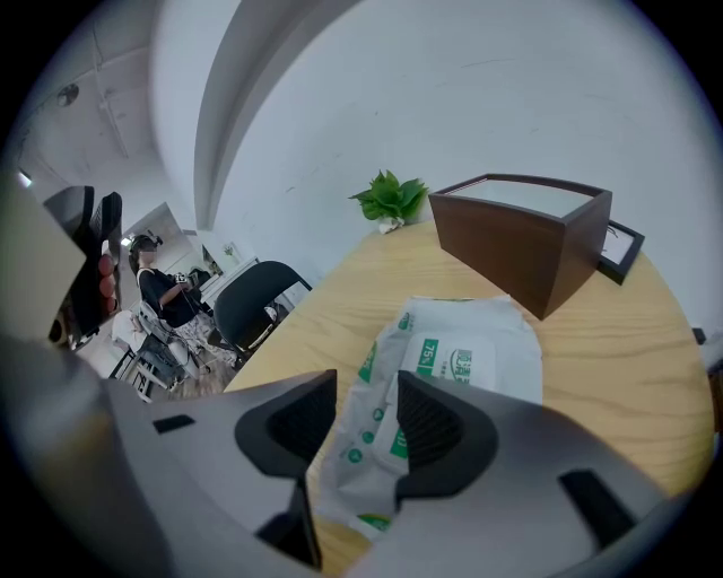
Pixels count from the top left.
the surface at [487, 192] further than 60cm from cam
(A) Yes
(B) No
(B) No
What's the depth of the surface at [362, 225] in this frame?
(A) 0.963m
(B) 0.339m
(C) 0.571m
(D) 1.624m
(C) 0.571m
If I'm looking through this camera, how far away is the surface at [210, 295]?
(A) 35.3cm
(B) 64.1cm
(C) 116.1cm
(C) 116.1cm
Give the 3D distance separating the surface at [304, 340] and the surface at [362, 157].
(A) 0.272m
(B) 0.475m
(B) 0.475m
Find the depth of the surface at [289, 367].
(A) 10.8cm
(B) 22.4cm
(B) 22.4cm
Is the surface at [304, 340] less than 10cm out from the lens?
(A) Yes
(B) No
(B) No
